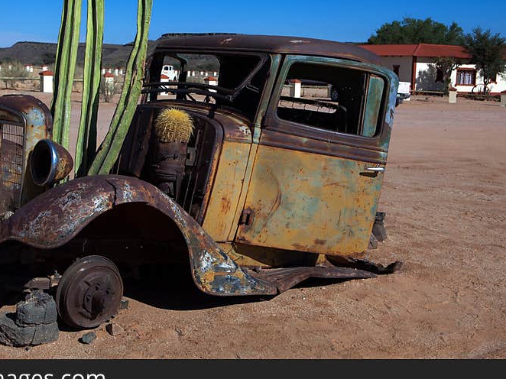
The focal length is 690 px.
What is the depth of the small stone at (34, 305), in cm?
405.5
